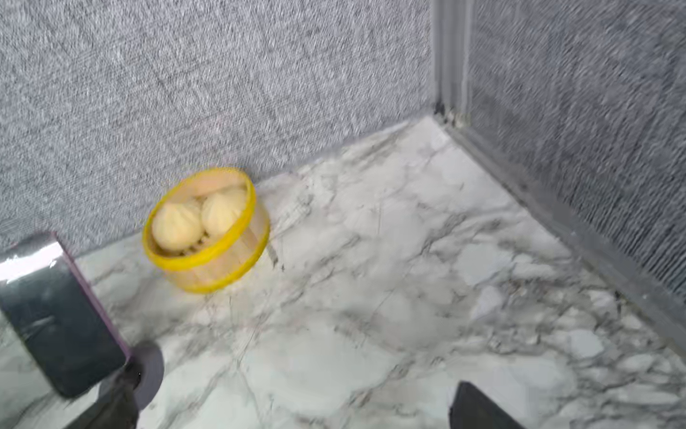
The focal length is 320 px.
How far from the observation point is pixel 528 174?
1.477 ft

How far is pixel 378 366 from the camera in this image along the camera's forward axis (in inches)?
12.28

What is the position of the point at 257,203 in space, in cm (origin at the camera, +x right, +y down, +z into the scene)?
(-12.0, -1.4, 42.7)

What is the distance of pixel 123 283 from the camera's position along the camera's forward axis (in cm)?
45.6

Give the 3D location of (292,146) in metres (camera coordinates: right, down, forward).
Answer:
(-0.083, -0.100, 0.497)

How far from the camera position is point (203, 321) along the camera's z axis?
15.04 inches

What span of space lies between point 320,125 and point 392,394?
0.35 meters

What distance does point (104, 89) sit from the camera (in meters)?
0.38

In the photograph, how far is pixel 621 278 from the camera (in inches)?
13.18

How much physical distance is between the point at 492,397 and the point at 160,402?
327mm

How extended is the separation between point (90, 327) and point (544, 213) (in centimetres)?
49.5

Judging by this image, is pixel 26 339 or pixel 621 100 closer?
pixel 26 339

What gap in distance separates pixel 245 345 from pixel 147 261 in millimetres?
250

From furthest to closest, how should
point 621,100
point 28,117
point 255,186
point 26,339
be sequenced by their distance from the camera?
1. point 255,186
2. point 28,117
3. point 621,100
4. point 26,339

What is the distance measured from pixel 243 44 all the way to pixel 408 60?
0.23m

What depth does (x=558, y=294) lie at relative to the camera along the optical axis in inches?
13.00

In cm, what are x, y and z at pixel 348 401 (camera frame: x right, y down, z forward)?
(0.3, 16.0, 29.6)

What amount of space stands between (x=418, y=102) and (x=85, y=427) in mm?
521

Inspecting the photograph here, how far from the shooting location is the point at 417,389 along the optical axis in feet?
0.96

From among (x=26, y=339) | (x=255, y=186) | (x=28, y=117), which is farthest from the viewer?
(x=255, y=186)

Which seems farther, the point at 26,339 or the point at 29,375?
the point at 29,375

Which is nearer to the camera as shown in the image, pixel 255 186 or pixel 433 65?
pixel 433 65

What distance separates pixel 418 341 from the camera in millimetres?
322
